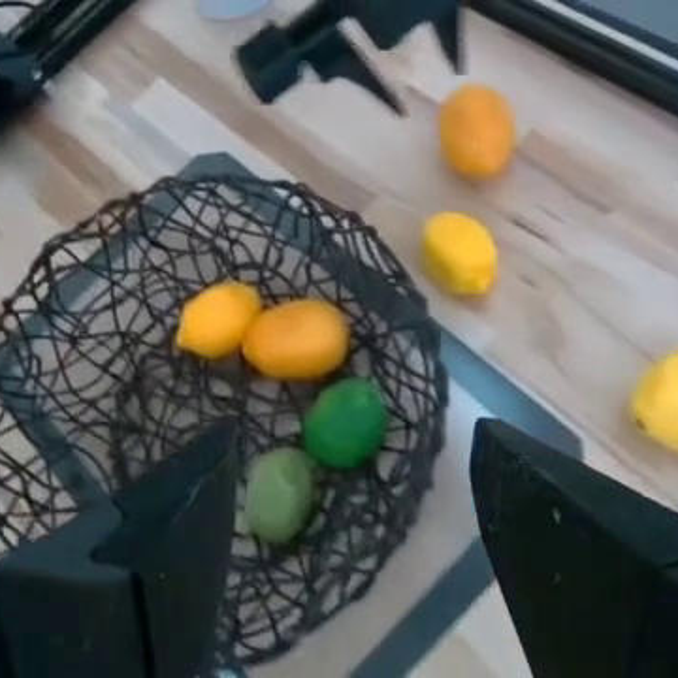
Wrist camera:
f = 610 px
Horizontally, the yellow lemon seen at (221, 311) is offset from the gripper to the left.
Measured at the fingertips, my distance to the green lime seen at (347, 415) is two hundred ninety-one millimetres.
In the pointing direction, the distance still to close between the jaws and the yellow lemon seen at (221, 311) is three hundred thirty-three millimetres.
